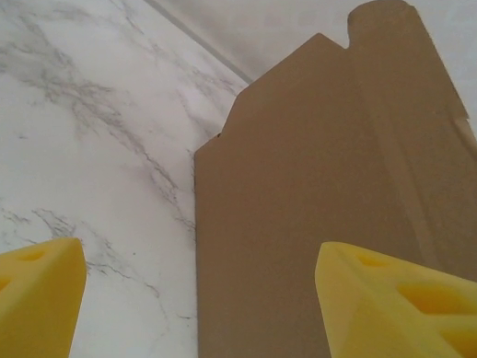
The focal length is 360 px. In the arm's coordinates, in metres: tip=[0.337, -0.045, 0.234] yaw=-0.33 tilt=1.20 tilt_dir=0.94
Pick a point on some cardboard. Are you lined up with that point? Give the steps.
Cardboard: pixel (350, 145)
Where the gripper would land if lowered vertically: (4, 330)
Offset right in the picture ≈ 0.153 m
Offset up in the picture ≈ 0.114 m
Picture right, in the arm's axes = (cos(yaw), sin(yaw)) = (cos(-0.33), sin(-0.33)) = (0.946, -0.324)
Picture up, in the arm's axes = (-sin(yaw), cos(yaw)) = (0.324, 0.946)
Move = offset right · picture right + offset up · picture up = 0.153 · (0.946, -0.324) + 0.114 · (0.324, 0.946) = (0.182, 0.058) m
New position = tip + move = (0.337, -0.045) + (0.182, 0.058) = (0.519, 0.013) m
Length of the move = √(0.182² + 0.058²) = 0.191 m
Lined up (within 0.02 m)? 0.191 ≥ 0.02, so no
